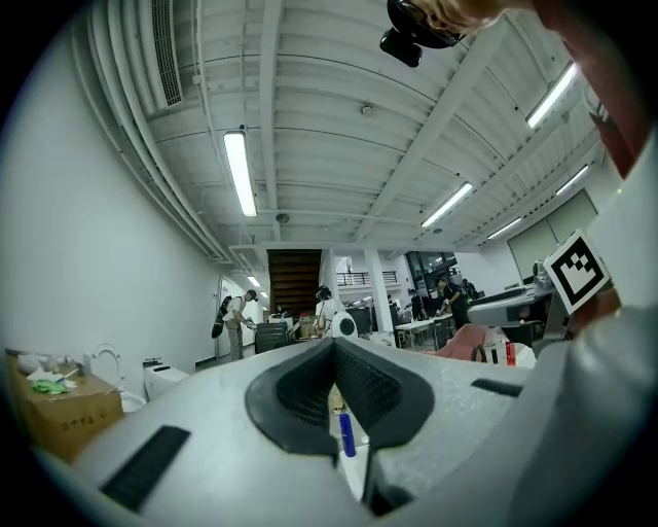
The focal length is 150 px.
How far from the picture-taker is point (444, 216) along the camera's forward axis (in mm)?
3100

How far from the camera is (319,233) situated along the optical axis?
3.382 m

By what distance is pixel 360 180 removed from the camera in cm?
213.9

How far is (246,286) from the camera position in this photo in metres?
5.154

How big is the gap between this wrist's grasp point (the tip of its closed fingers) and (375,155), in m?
2.251

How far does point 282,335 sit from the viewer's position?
2.591m

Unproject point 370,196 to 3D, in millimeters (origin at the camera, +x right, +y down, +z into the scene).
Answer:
(690, -1083, 2460)

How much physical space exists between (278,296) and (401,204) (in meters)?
3.958

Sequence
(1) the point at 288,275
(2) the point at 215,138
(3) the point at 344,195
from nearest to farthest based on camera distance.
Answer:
(2) the point at 215,138
(3) the point at 344,195
(1) the point at 288,275

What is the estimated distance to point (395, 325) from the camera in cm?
322.5

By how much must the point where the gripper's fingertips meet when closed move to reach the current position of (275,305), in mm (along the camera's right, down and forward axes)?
(-1606, 1263, 4197)

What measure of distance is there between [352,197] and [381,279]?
1881 mm

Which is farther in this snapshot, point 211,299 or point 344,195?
point 211,299

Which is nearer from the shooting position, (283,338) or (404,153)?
(404,153)

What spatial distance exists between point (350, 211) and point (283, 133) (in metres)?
1.744

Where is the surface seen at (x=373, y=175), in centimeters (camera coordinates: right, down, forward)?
(64.3, -124.0, 206.0)

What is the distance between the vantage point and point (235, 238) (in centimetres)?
312.1

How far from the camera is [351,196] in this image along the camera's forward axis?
2.430 metres

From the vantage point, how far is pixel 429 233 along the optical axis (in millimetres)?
3754

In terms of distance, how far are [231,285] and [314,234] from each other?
312.7 cm

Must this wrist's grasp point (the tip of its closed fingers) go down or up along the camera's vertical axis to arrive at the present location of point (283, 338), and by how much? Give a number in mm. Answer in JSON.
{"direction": "down", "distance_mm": 1357}

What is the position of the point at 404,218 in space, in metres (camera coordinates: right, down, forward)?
(1.647, -0.915, 3.162)

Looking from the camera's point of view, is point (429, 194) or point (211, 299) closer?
point (429, 194)

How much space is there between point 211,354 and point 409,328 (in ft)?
14.138

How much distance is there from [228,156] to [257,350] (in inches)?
113.34

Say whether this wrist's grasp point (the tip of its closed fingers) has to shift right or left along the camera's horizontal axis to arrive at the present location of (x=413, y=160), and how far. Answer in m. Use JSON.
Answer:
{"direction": "right", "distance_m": 1.052}

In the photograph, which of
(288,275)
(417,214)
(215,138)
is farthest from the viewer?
(288,275)
